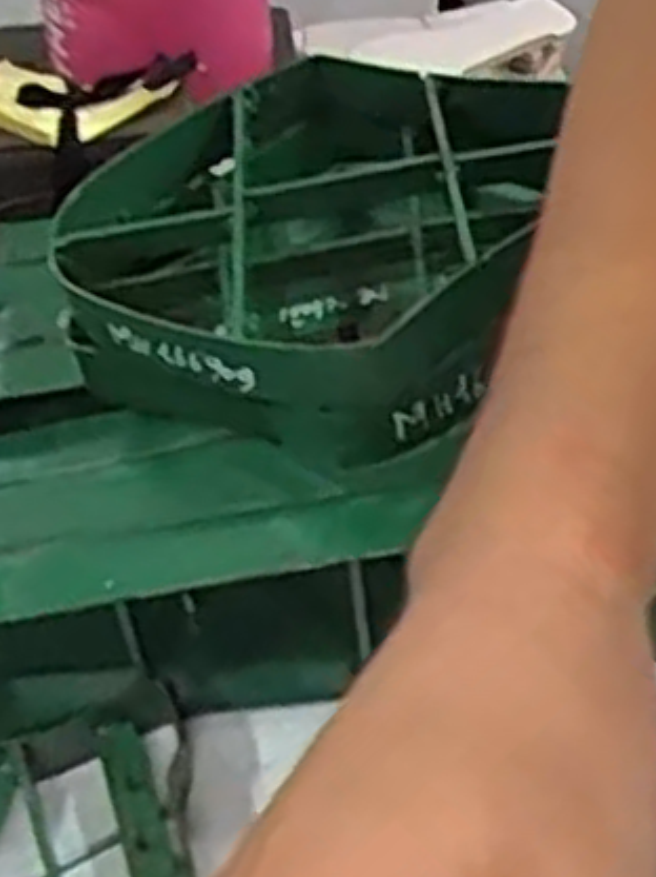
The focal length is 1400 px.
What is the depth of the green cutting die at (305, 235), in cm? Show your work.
Edges: (49, 258), (526, 258)
True size ≈ 20.6 cm
Apparent size = 526 − 49 = 477 px
Distance = focal length × true size ÷ apparent size = 1400 × 20.6 ÷ 477 = 60.5 cm
